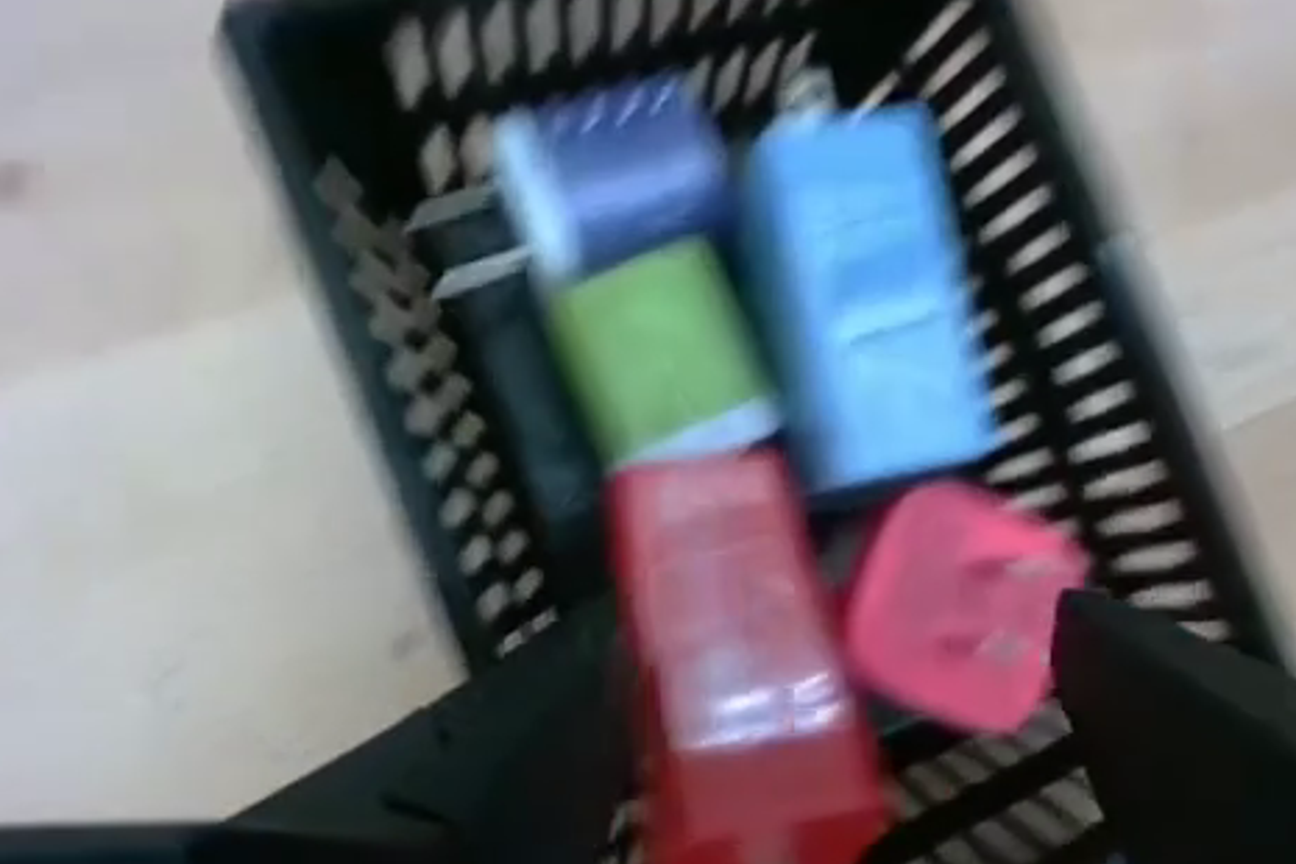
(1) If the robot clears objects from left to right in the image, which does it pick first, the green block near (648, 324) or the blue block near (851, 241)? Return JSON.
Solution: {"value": "the green block"}
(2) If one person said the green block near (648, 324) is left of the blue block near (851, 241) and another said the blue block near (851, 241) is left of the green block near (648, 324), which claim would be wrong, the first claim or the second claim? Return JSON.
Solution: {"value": "the second claim"}
